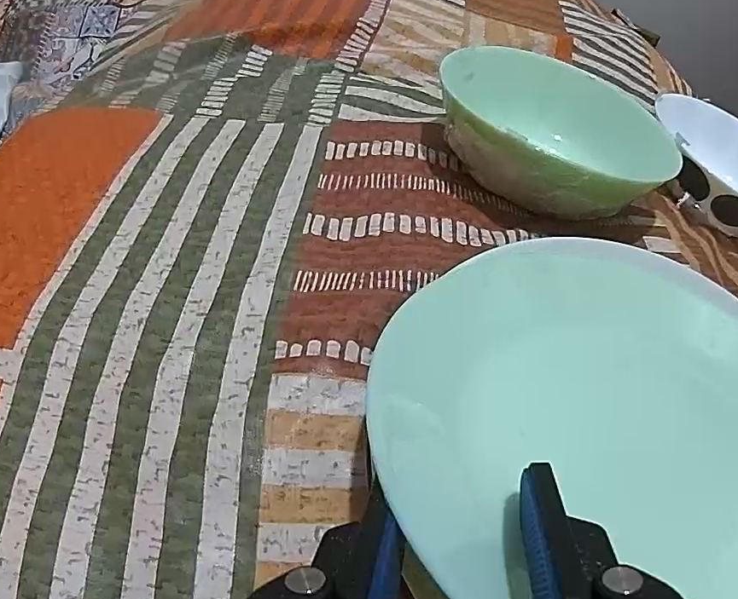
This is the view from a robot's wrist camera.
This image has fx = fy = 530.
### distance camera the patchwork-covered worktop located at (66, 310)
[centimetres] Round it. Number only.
19

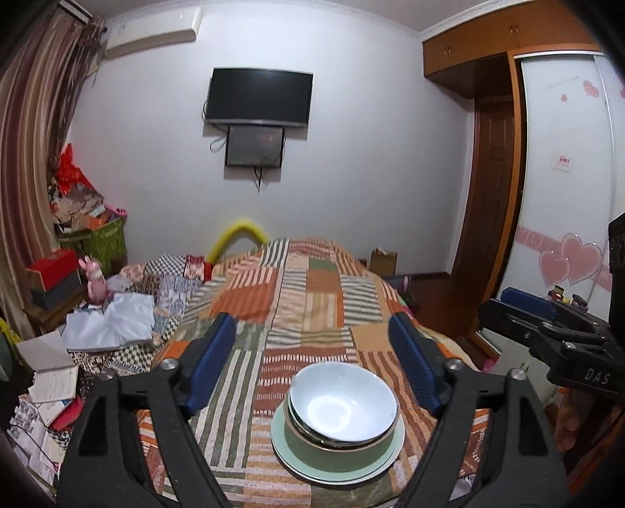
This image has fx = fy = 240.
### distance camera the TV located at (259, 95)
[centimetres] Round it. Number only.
138

